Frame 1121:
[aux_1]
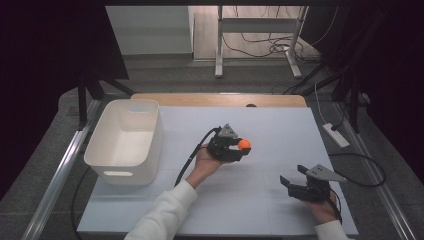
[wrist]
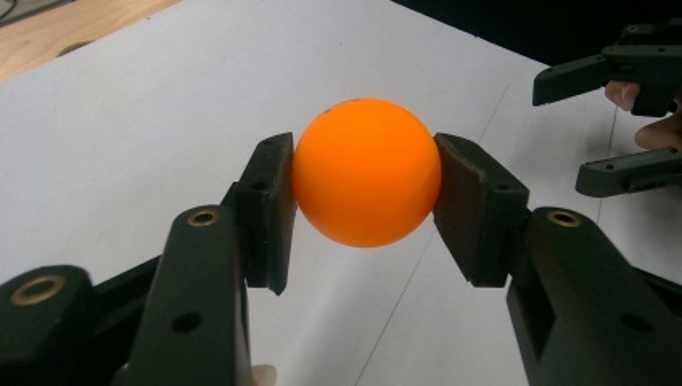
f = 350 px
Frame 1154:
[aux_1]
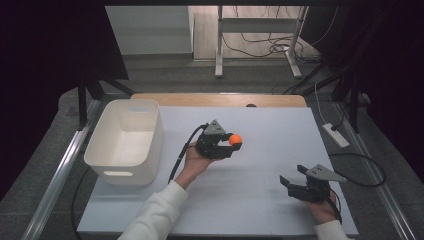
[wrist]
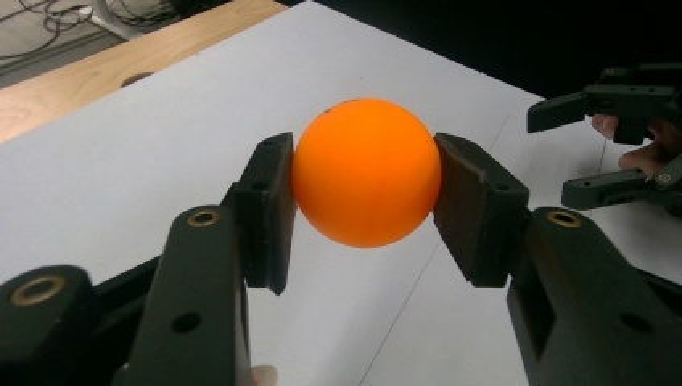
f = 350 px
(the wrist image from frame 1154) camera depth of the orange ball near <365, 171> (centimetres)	9
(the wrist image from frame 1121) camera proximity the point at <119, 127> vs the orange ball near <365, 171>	orange ball near <365, 171>
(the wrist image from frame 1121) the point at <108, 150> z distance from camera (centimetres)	21
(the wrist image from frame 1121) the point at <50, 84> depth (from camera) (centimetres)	24
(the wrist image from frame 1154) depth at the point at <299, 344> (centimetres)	19
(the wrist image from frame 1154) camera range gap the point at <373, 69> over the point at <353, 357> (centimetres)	19
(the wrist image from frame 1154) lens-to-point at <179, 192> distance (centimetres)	24
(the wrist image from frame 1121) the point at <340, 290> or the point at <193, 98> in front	point at <340, 290>
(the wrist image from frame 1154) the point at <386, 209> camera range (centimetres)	9
